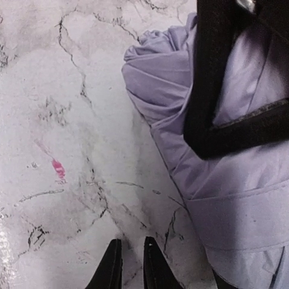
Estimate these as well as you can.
Operator: Tell me how far into the scene the fabric at (x=256, y=181) sits, measured from the camera. Roughly is fine.
Robot: 0.07 metres
Operator: How far vertically does the fabric at (x=256, y=181) sit from the gripper's forward line, in the gripper's own frame? Roughly is fine.
Robot: Up by 0.05 metres
Operator: The gripper needs to line up with the fabric at (x=256, y=181); what side-to-side move does that take? Roughly is fine.
Robot: Right by 0.05 metres
